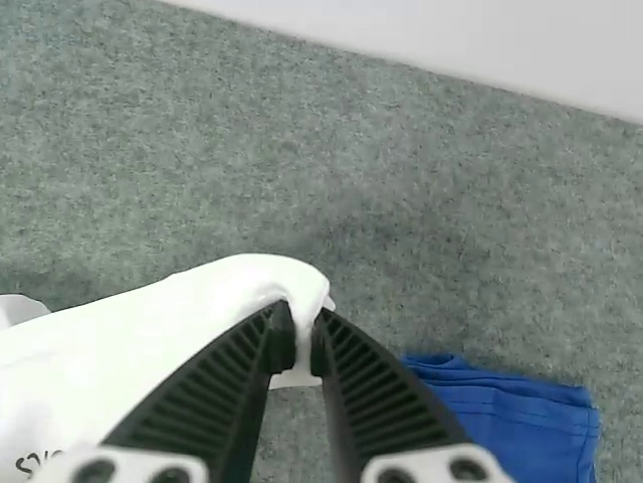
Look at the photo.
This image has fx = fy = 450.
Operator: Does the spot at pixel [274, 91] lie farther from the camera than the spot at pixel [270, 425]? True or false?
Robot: true
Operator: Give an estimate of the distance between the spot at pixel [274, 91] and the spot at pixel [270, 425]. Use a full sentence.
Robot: A string stretched from the spot at pixel [274, 91] to the spot at pixel [270, 425] would measure 240 millimeters.
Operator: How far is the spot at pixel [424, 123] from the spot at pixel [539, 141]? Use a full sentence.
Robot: Going straight from the spot at pixel [424, 123] to the spot at pixel [539, 141] covers 101 millimeters.
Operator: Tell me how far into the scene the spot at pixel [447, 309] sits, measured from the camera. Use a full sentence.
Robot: The camera's distance to the spot at pixel [447, 309] comes out to 330 millimeters.
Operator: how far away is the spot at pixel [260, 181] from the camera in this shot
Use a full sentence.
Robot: The z-distance from the camera to the spot at pixel [260, 181] is 329 millimeters.
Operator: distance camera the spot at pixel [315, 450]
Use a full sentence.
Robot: The range from the camera to the spot at pixel [315, 450] is 292 millimeters.
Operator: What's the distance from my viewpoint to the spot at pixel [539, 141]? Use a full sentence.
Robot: The spot at pixel [539, 141] is at a depth of 381 millimeters.
